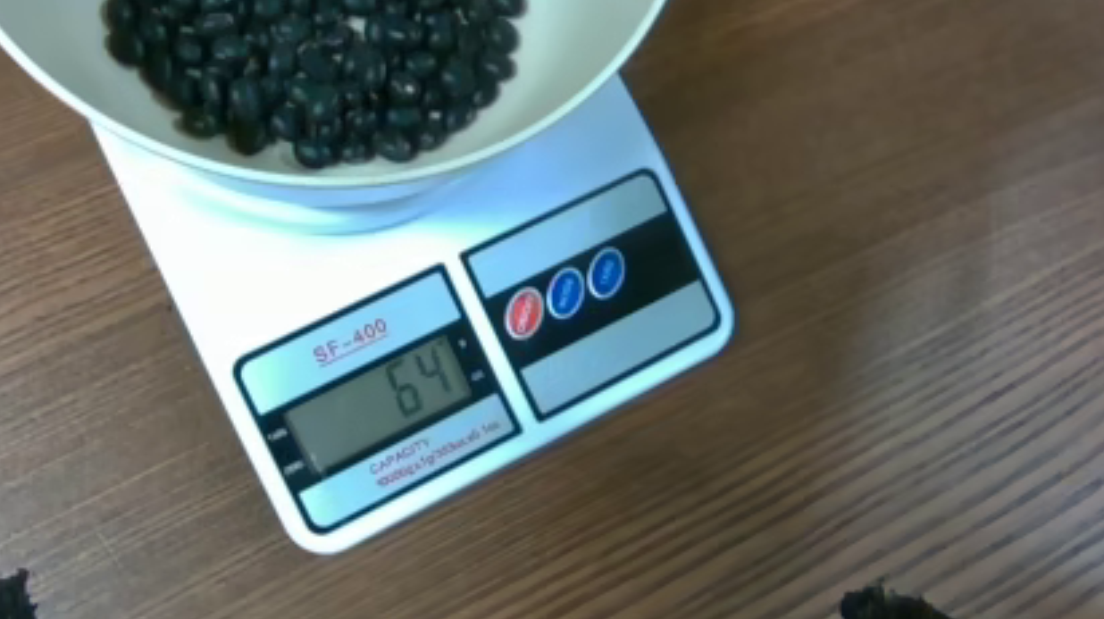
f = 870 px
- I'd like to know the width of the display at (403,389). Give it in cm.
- around 1.9 cm
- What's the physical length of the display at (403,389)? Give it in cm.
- around 5.0 cm
